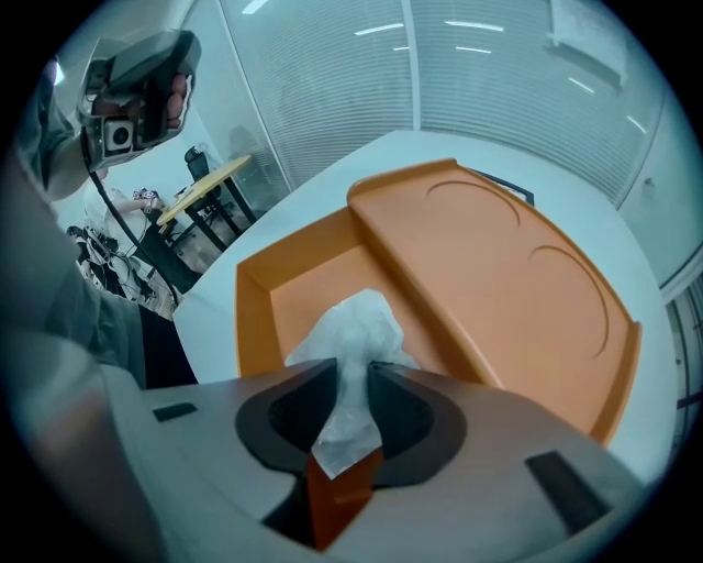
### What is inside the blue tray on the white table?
The tray is orange, not blue.

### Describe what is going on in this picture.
A gripper is holding a crumpled white piece of tissue or similar thin material over an orange tray on a white table. A hand holding another device is visible at the upper left. In the background there are glass partitions with blinds, a wooden-topped table and a person.

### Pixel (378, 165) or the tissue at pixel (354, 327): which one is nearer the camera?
The tissue at pixel (354, 327).

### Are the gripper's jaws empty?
No, they're holding something white.

